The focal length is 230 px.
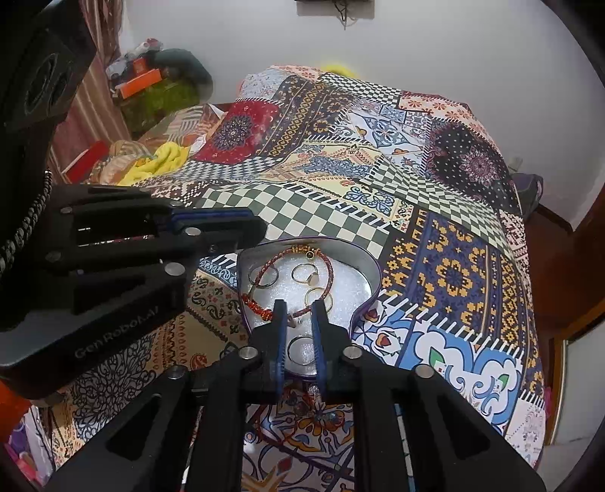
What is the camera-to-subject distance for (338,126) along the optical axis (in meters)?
0.429

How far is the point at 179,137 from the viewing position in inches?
31.61

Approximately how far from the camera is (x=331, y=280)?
0.161 meters

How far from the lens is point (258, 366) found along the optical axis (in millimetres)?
75

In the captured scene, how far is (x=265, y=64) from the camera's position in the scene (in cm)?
109.6

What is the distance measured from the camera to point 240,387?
0.063 meters

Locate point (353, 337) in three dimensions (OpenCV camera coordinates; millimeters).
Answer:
(42, 63, 158)

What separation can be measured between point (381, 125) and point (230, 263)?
0.465 meters

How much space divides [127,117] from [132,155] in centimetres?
93.5

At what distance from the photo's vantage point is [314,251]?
0.174 m

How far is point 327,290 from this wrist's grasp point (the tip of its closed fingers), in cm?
3.5

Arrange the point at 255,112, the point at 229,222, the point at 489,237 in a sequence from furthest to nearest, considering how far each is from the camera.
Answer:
the point at 255,112
the point at 489,237
the point at 229,222

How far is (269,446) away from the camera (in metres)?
0.105

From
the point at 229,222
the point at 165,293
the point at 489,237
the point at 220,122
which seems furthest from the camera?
the point at 220,122

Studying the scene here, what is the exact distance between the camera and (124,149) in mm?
728

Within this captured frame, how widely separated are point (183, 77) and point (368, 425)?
1.818 metres

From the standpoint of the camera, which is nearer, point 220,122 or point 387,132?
point 387,132

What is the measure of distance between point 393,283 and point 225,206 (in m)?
0.179

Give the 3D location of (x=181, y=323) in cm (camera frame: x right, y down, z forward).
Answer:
(-8.7, 5.6, 15.7)

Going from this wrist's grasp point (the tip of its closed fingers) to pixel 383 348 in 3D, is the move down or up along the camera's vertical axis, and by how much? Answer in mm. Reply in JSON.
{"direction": "down", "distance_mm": 34}

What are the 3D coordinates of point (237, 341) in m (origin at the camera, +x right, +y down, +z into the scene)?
(-0.041, 0.065, 0.154)

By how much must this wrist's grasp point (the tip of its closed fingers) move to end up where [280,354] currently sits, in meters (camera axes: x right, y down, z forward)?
(-0.007, 0.003, -0.047)

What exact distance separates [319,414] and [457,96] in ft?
4.826

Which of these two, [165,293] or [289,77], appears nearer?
[165,293]

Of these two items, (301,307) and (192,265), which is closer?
(192,265)

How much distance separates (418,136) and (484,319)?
0.466 metres

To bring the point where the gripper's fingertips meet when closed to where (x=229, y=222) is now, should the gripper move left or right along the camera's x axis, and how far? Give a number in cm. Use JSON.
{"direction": "left", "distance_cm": 3.4}
